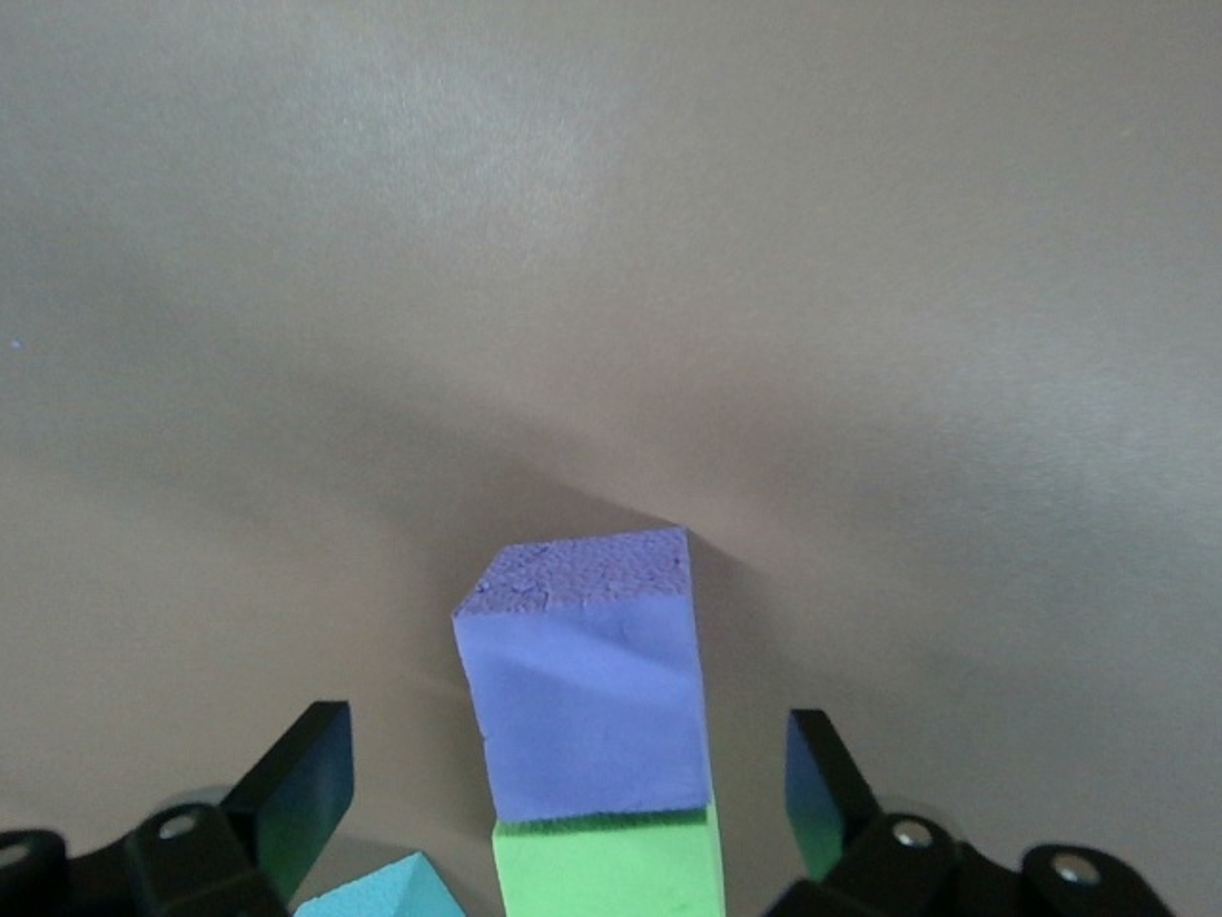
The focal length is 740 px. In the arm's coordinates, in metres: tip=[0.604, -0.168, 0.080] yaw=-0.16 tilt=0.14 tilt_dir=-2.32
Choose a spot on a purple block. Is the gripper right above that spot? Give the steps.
Purple block: pixel (575, 631)
Spot straight below the gripper: (585, 685)
Error right in the image ≈ -0.002 m
Error up in the image ≈ 0.015 m
Image right, in the arm's axes = (cos(yaw), sin(yaw)) = (cos(-0.16), sin(-0.16)) = (0.987, -0.159)
Image up, in the arm's axes = (-sin(yaw), cos(yaw)) = (0.159, 0.987)
Move = error right * image right + error up * image up = -0.002 * (0.987, -0.159) + 0.015 * (0.159, 0.987) = (0.000, 0.015) m
Goal = tip + move = (0.604, -0.168) + (0.000, 0.015) = (0.604, -0.153) m
Distance to move = sqrt(0.000^2 + 0.015^2) = 0.015 m
Lined up (within 0.02 m)? 0.015 < 0.02, so yes
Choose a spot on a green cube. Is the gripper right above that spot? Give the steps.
Green cube: pixel (600, 864)
Spot straight below the gripper: (585, 685)
Error right in the image ≈ 0.003 m
Error up in the image ≈ -0.054 m
Image right, in the arm's axes = (cos(yaw), sin(yaw)) = (cos(-0.16), sin(-0.16)) = (0.987, -0.159)
Image up, in the arm's axes = (-sin(yaw), cos(yaw)) = (0.159, 0.987)
Move = error right * image right + error up * image up = 0.003 * (0.987, -0.159) + (-0.054) * (0.159, 0.987) = (-0.006, -0.054) m
Goal = tip + move = (0.604, -0.168) + (-0.006, -0.054) = (0.598, -0.222) m
Distance to move = sqrt((-0.006)^2 + (-0.054)^2) = 0.054 m
Lined up (within 0.02 m)? 0.054 >= 0.02, so no
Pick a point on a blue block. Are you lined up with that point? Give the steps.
Blue block: pixel (405, 889)
Spot straight below the gripper: (585, 685)
Error right in the image ≈ -0.073 m
Error up in the image ≈ -0.105 m
Image right, in the arm's axes = (cos(yaw), sin(yaw)) = (cos(-0.16), sin(-0.16)) = (0.987, -0.159)
Image up, in the arm's axes = (-sin(yaw), cos(yaw)) = (0.159, 0.987)
Move = error right * image right + error up * image up = -0.073 * (0.987, -0.159) + (-0.105) * (0.159, 0.987) = (-0.089, -0.092) m
Goal = tip + move = (0.604, -0.168) + (-0.089, -0.092) = (0.515, -0.260) m
Distance to move = sqrt((-0.089)^2 + (-0.092)^2) = 0.128 m
Lined up (within 0.02 m)? 0.128 >= 0.02, so no
